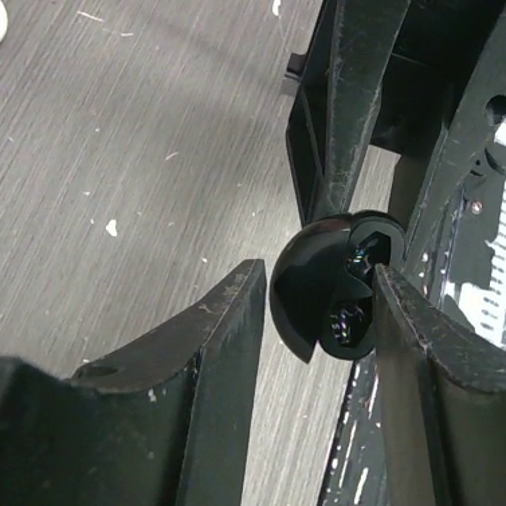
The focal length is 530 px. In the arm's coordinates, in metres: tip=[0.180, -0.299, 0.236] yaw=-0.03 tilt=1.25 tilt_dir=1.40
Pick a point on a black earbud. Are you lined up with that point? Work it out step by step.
Black earbud: pixel (325, 269)
Spot straight below the gripper: (316, 271)
Gap right in the image ~ 0.003 m
Gap up in the image ~ 0.001 m
Image right, in the arm's axes = (cos(yaw), sin(yaw)) = (cos(-0.03), sin(-0.03)) = (1.000, -0.030)
Image up, in the arm's axes = (-sin(yaw), cos(yaw)) = (0.030, 1.000)
Move = gap right * image right + gap up * image up = 0.003 * (1.000, -0.030) + 0.001 * (0.030, 1.000) = (0.003, 0.001) m
Goal = tip + move = (0.180, -0.299) + (0.003, 0.001) = (0.183, -0.298) m
Distance to move = sqrt(0.003**2 + 0.001**2) = 0.003 m
Lined up (within 0.02 m)? 0.003 < 0.02, so yes
